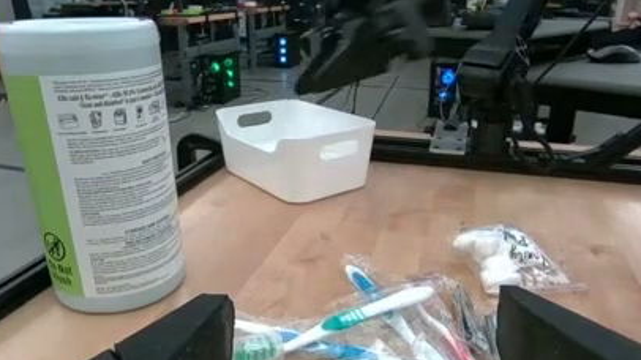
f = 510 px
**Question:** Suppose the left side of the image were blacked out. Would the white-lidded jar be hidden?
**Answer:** yes

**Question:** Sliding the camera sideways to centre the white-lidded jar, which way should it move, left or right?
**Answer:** left

